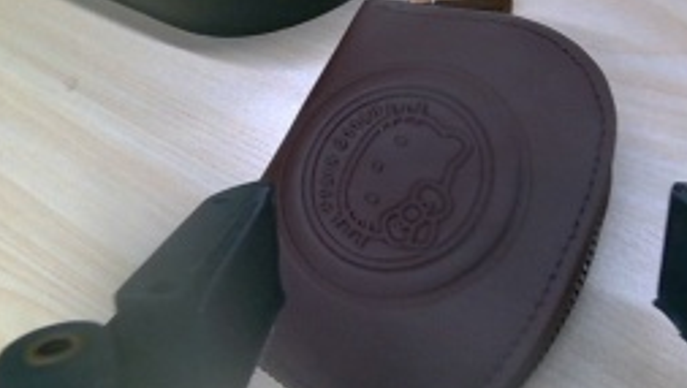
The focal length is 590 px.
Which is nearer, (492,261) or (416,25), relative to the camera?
(492,261)

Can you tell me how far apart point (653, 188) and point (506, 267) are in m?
0.051

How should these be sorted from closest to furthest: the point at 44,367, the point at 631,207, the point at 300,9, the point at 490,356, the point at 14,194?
the point at 44,367
the point at 490,356
the point at 631,207
the point at 300,9
the point at 14,194

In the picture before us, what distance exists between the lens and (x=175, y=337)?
0.072m

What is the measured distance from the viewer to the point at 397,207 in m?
0.142

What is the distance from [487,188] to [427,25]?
0.164 ft

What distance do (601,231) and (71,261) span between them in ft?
0.560

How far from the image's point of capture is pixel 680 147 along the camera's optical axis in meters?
0.145

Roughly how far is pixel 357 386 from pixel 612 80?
10.7 cm

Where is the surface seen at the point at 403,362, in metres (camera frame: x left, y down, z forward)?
(-0.013, 0.037, 0.130)

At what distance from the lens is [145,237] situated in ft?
0.665

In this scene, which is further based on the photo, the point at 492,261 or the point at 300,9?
the point at 300,9

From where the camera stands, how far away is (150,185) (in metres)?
0.209

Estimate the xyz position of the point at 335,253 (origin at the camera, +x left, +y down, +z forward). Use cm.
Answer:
(0.1, 1.4, 14.4)

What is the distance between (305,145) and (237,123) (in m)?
0.053

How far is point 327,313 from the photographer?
0.458 ft

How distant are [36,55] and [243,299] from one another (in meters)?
0.211

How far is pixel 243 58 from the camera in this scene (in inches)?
8.30

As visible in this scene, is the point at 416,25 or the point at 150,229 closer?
the point at 416,25

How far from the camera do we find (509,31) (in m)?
0.145

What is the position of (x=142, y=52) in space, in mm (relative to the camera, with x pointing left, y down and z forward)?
(74, -53, 230)

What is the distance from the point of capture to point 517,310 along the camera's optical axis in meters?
0.124

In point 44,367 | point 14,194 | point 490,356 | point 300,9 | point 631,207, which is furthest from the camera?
point 14,194
